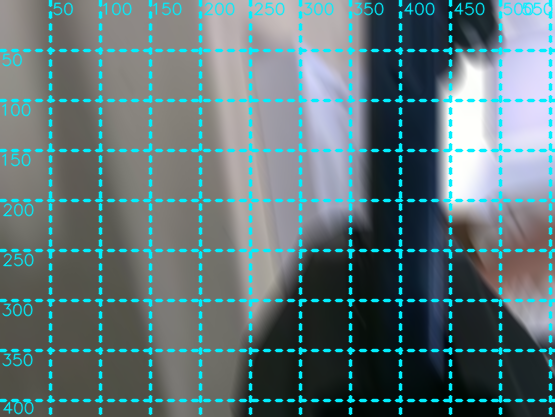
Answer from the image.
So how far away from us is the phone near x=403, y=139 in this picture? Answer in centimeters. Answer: ~6.0 cm
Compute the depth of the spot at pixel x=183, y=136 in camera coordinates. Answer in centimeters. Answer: ~14.8 cm
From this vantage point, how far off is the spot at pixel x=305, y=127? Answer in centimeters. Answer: ~22.8 cm
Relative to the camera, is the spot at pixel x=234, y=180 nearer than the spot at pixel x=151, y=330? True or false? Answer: false
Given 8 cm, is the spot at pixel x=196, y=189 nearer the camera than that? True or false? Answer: false
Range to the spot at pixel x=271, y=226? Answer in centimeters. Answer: ~20.9 cm
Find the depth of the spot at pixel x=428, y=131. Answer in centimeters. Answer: ~6.0 cm
